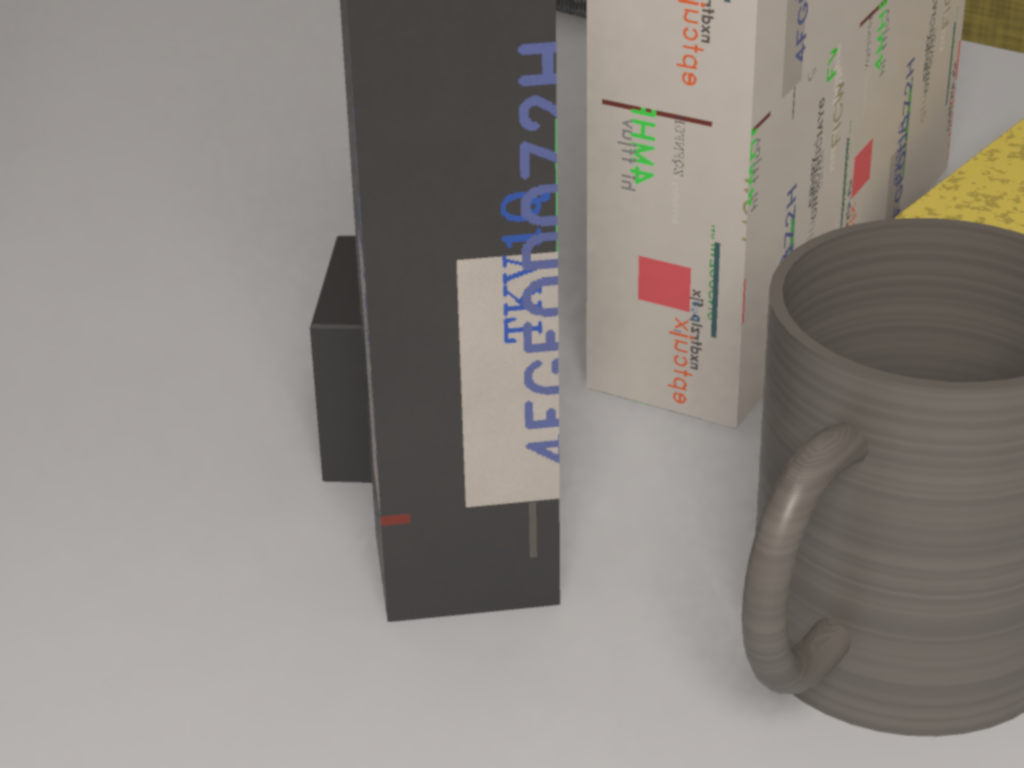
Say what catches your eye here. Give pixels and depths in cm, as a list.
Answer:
- mug [900, 476]: 44.9 cm

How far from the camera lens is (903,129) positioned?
0.676 metres

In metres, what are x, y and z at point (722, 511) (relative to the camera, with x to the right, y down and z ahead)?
(0.058, 0.035, 0.565)

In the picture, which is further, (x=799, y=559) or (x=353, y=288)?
(x=353, y=288)

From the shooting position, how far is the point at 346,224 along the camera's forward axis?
0.712 m

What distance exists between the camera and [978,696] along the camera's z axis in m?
0.482

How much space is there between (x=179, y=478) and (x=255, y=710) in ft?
0.343

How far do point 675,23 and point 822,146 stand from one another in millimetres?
83

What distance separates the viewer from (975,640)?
0.472 metres

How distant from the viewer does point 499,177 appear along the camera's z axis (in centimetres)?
46.2

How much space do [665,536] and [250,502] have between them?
4.59 inches

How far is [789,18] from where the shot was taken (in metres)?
0.552

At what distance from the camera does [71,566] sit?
21.62 inches

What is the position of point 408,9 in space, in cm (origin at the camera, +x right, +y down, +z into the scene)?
(-2.2, -8.0, 43.8)

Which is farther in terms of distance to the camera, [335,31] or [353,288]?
[335,31]

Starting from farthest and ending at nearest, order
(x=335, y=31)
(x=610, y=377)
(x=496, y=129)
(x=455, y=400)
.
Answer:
1. (x=335, y=31)
2. (x=610, y=377)
3. (x=455, y=400)
4. (x=496, y=129)

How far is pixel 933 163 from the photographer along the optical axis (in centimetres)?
72.0

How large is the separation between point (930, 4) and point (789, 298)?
8.71 inches
